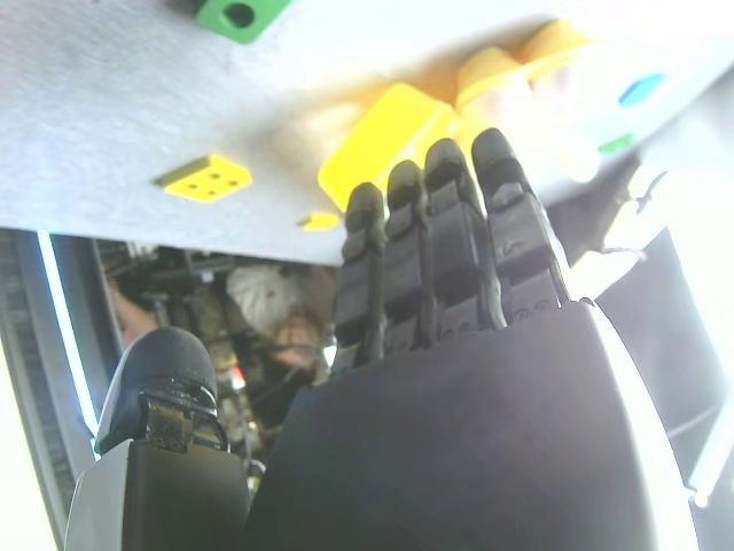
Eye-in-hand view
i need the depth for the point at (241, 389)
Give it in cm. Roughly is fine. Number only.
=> 145
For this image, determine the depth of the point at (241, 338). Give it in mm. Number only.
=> 1436
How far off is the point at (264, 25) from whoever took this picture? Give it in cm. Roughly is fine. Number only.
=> 15
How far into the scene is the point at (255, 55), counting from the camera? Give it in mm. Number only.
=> 174
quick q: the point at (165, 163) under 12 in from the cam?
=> yes
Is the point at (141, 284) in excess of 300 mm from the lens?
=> yes
